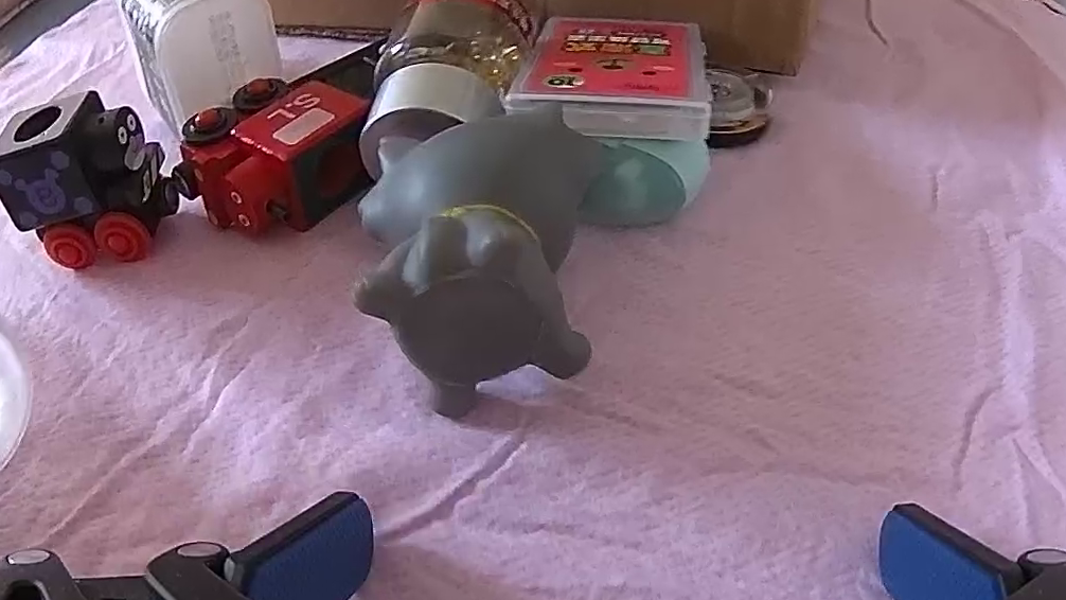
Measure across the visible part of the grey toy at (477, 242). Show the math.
Physical span: about 6.9 cm
Edges: (465, 412), (486, 119)
Span in pixels = sqrt((486 - 465)^2 + (412 - 119)^2) = 294 px
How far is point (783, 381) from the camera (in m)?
0.182
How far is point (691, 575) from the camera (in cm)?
14.7
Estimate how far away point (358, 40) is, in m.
0.312
